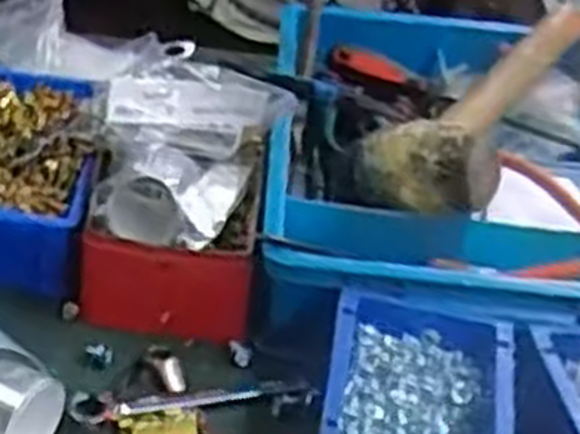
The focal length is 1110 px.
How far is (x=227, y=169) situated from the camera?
0.829 metres

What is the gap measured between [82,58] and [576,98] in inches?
15.82

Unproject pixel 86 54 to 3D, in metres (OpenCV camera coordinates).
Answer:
(-0.167, -0.135, 0.907)

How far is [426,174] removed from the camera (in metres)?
0.780

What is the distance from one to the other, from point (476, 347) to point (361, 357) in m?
0.074

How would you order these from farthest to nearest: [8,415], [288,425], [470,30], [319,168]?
[470,30] → [319,168] → [288,425] → [8,415]

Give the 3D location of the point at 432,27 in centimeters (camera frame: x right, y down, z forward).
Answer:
(12.2, -16.6, 101.6)

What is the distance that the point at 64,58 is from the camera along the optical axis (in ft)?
2.959

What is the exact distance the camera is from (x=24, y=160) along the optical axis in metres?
0.790

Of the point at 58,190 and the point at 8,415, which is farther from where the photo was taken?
the point at 58,190

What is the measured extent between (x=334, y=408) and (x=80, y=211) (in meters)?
0.238

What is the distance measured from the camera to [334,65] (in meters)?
0.954

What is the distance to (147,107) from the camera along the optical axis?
0.769 meters

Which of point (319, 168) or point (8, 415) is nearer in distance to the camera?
point (8, 415)

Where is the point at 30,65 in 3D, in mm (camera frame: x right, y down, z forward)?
(-212, -125, 895)

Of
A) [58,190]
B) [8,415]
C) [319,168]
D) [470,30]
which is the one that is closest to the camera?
[8,415]

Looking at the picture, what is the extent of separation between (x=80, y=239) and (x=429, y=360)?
23.4 cm

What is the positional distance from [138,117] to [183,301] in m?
0.136

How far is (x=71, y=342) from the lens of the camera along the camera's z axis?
0.723 metres

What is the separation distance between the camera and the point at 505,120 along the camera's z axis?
93.1 cm

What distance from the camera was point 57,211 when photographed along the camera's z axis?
751mm

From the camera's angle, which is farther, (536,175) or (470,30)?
(470,30)

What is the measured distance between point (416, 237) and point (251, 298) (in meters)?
0.136
